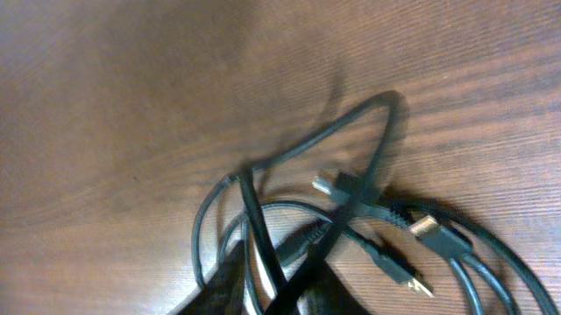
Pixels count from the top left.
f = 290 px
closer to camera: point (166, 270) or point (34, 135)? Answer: Point (166, 270)
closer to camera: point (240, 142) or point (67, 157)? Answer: Point (240, 142)
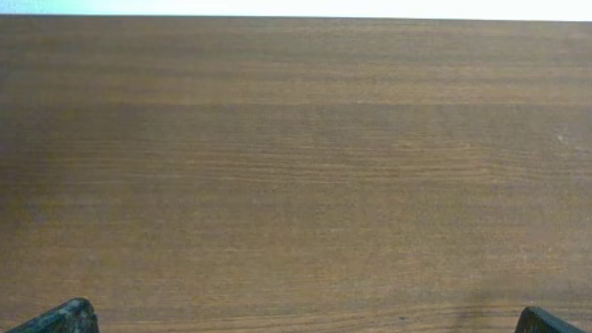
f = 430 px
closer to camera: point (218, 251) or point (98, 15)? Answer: Point (218, 251)
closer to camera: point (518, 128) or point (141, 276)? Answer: Point (141, 276)
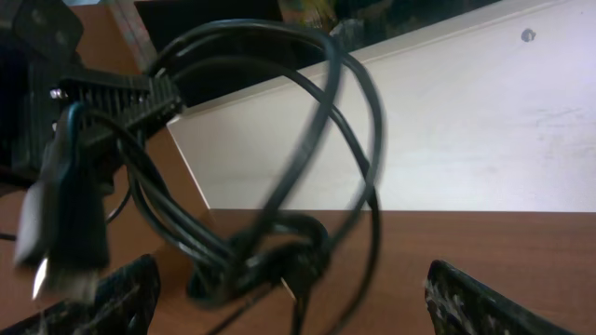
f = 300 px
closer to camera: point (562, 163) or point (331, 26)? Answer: Point (562, 163)
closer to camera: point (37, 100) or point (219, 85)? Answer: Point (37, 100)
